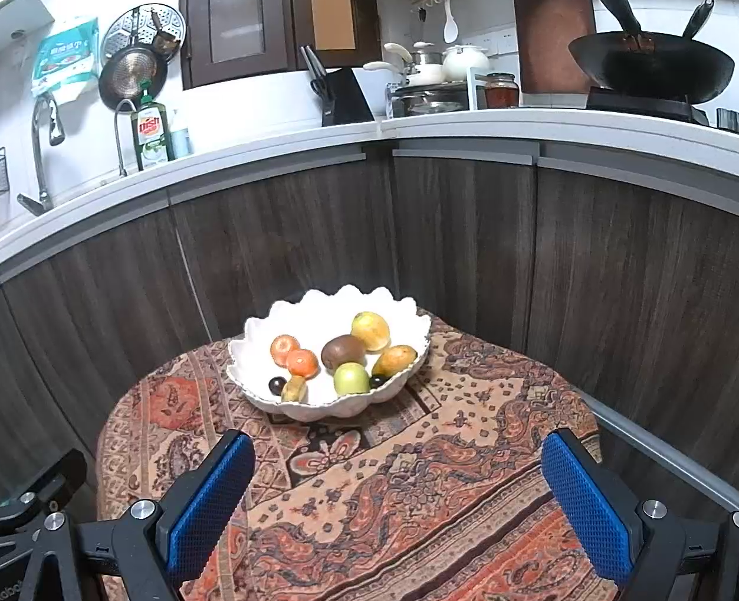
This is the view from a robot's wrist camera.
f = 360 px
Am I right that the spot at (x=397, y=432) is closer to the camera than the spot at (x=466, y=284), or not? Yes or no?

yes

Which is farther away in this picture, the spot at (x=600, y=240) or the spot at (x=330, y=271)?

the spot at (x=330, y=271)

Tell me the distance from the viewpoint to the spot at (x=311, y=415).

39.0 centimetres

